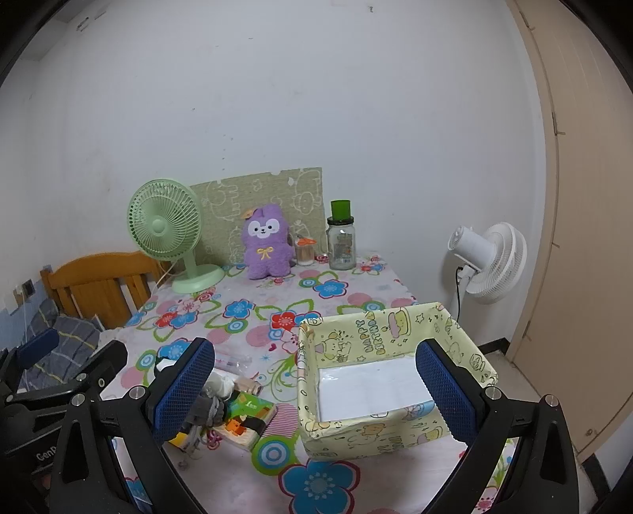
- I need the green fan at the purple plush toy. Do I move it left or right in the picture?
A: left B: right
- B
- Would the purple plush toy be narrow enough for fingers opened to 2 inches?
A: Yes B: No
- B
